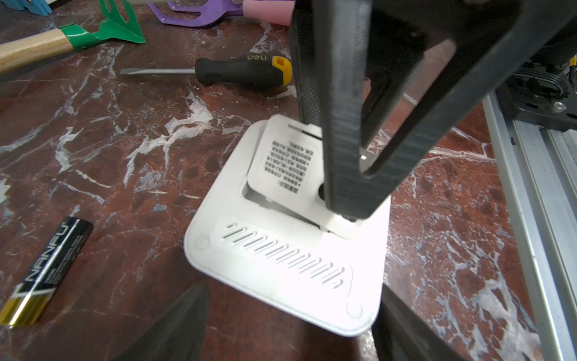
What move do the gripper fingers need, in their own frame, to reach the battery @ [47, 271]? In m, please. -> left 0.122 m / up 0.003 m / forward 0.009 m
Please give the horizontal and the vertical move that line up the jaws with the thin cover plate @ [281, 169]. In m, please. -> left 0.003 m / up 0.048 m
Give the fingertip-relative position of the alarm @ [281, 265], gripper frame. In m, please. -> left 0.003 m / up 0.021 m / back 0.003 m
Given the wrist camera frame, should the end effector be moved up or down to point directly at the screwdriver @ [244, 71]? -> up
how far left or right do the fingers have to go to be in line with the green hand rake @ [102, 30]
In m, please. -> left 0.203 m
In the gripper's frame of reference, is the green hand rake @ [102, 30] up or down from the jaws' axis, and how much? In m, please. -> up 0.124 m
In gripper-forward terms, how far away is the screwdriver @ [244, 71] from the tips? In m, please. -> about 0.138 m
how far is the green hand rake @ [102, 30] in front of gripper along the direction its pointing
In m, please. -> about 0.205 m
